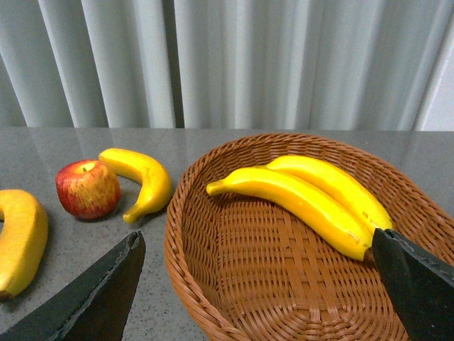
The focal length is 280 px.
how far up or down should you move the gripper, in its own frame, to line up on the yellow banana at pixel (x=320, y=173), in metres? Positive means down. +0.11
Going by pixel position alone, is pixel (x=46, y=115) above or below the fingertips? above
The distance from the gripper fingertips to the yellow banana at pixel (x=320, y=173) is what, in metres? 0.28
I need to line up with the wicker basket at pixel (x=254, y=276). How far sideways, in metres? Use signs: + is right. +0.02
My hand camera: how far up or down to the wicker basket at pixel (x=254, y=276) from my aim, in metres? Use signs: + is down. +0.15
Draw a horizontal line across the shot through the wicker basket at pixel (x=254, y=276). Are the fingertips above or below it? above
